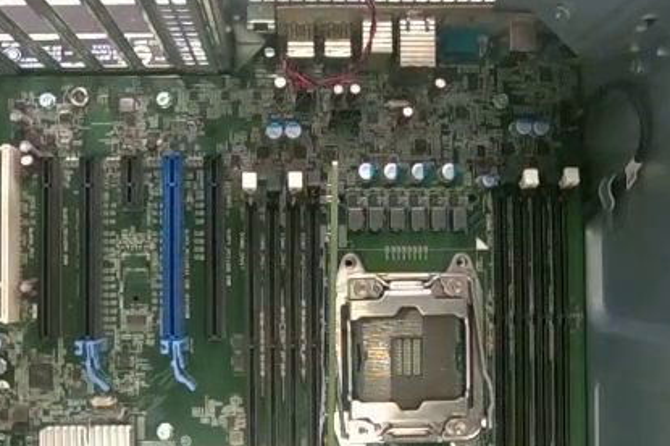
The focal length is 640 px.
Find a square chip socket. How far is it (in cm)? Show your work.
Location: (407, 343)
Edges: (410, 274), (412, 442)
Apparent span = √((412 − 410)² + (442 − 274)²) = 168 px
Real span ≈ 8.3 cm
Depth = focal length × real span ÷ apparent span = 640 × 8.3 ÷ 168 = 31.6 cm
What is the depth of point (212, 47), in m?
0.286
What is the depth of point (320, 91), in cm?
32.2
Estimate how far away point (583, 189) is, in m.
0.324
